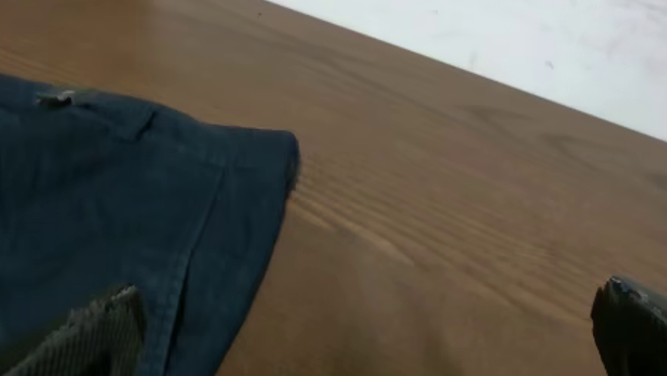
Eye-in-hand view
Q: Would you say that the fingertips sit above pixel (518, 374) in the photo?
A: yes
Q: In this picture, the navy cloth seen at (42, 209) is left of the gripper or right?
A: left
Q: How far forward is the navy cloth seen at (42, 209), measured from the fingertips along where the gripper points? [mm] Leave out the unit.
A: 161
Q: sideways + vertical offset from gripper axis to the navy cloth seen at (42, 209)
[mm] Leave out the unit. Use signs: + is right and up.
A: -193, -90
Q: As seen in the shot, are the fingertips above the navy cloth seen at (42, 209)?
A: no
